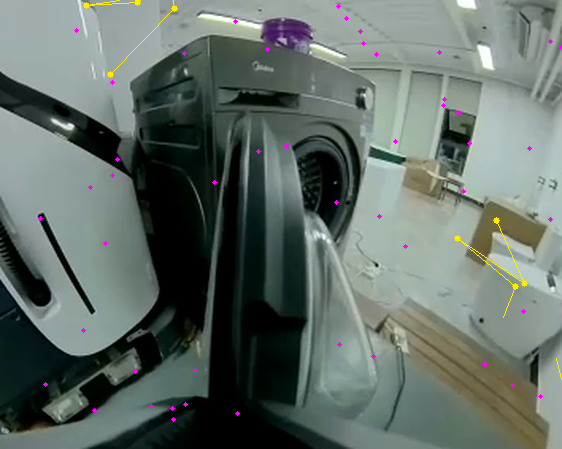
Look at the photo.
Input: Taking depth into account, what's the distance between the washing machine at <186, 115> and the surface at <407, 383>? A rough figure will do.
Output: ~40 inches.
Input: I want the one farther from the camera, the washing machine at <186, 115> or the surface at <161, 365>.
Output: The surface at <161, 365>.
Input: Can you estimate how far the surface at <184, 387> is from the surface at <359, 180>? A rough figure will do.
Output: ~34 inches.
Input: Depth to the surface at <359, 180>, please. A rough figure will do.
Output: ~32 inches.
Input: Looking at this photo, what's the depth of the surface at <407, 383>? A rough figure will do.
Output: ~27 inches.
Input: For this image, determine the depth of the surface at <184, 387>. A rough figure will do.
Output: ~22 inches.
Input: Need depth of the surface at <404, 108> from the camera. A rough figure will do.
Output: ~212 inches.
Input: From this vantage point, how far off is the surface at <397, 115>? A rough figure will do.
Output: ~217 inches.
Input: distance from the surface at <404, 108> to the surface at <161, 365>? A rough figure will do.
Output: ~259 inches.
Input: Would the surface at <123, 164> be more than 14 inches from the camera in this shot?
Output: Yes.
